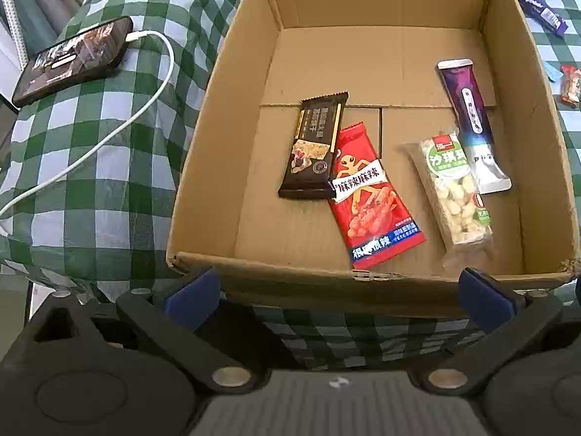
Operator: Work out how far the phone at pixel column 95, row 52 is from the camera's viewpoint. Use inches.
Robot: 11.4 in
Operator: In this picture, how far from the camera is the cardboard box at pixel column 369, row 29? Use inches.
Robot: 17.3 in
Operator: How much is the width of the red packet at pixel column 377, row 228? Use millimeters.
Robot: 57 mm
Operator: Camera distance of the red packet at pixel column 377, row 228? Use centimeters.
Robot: 31.6 cm
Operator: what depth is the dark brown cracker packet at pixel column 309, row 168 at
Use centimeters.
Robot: 33.5 cm
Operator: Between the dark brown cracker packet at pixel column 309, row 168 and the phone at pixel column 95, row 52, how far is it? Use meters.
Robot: 0.249 m
